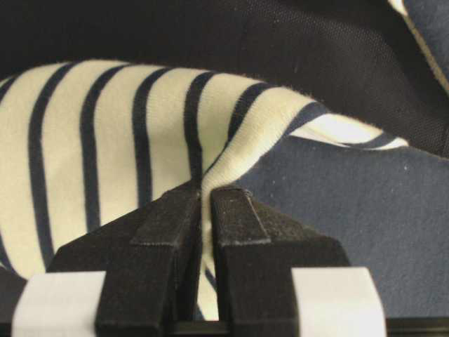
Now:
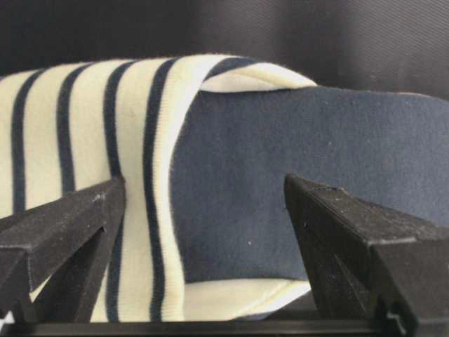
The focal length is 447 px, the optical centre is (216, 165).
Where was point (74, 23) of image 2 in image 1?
out of view
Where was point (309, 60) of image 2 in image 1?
out of view
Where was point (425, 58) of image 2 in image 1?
out of view
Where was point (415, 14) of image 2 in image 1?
out of view
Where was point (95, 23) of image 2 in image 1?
out of view
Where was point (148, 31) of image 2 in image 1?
out of view
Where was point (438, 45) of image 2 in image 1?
out of view
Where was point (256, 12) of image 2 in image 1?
out of view
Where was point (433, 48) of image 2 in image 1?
out of view
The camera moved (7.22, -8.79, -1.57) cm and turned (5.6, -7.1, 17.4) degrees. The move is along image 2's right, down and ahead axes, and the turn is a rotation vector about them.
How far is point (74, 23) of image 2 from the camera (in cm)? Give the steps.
Match in image 1: out of view, so can't triangulate
Estimated depth ~ 20.7 cm
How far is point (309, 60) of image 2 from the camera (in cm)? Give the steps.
Match in image 1: out of view, so can't triangulate
Estimated depth ~ 19.7 cm
